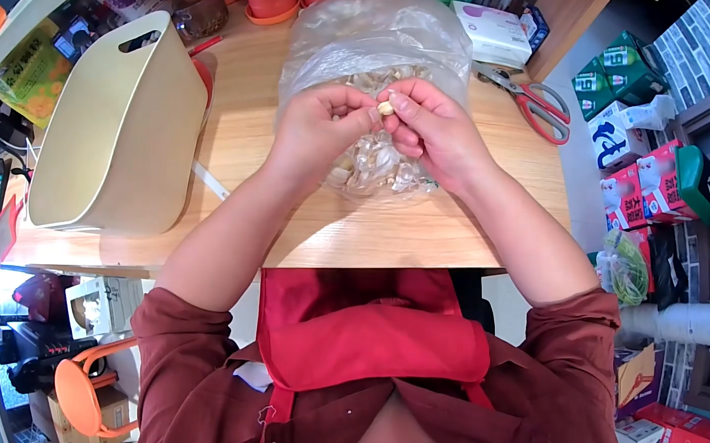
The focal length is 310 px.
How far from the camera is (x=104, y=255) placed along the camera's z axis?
0.337 m

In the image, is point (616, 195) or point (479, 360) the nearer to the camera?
point (479, 360)

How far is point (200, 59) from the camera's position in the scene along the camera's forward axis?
402 millimetres

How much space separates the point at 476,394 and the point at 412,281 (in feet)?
1.329

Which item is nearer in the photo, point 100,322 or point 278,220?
point 278,220

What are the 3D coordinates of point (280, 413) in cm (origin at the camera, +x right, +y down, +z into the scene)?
(-5.7, 14.1, 19.3)

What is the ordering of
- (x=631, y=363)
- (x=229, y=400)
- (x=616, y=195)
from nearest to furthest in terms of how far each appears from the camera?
(x=229, y=400), (x=631, y=363), (x=616, y=195)

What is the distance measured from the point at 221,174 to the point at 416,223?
24.2cm

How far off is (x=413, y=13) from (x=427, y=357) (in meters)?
0.364

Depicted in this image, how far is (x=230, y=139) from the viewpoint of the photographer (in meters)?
0.368

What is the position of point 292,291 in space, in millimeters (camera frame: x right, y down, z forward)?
(-116, 128, 560)

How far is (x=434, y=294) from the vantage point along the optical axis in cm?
55.0

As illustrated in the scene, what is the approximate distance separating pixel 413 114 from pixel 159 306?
0.299m

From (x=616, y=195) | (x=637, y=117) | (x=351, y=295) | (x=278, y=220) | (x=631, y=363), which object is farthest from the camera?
(x=616, y=195)

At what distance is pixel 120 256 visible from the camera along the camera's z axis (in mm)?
337

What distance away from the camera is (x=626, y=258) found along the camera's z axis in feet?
2.676

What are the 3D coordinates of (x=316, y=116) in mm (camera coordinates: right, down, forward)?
(-32, -89, 247)

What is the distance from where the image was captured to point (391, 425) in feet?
0.622

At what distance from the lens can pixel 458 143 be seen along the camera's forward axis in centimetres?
25.3

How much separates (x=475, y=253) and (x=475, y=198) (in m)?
0.084

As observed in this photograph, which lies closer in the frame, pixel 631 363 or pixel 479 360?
pixel 479 360

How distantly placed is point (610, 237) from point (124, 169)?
4.426ft

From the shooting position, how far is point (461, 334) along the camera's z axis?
283 mm
